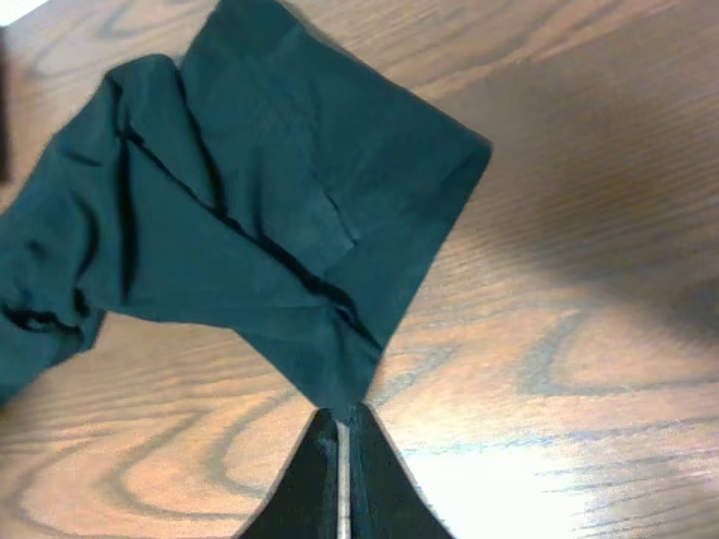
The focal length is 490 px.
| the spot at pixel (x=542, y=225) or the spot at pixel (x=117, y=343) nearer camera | spot at pixel (x=542, y=225) |
